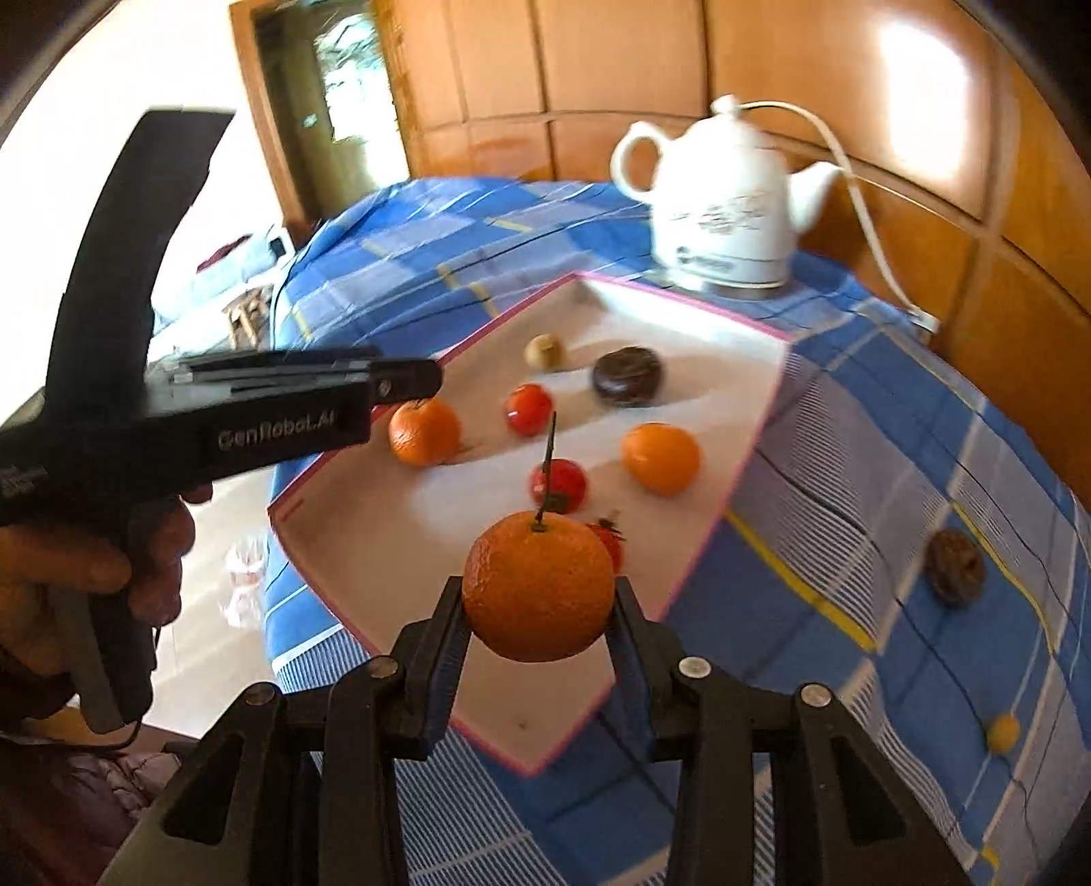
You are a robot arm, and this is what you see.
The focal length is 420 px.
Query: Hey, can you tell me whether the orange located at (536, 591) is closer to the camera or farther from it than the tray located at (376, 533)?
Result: closer
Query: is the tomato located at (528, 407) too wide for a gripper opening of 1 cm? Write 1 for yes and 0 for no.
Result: 1
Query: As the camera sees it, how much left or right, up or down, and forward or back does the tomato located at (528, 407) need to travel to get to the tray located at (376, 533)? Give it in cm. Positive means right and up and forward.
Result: (-8.1, -6.9, -2.2)
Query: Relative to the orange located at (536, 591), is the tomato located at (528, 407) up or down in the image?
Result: up
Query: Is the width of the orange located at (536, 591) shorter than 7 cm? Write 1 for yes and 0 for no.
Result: 1
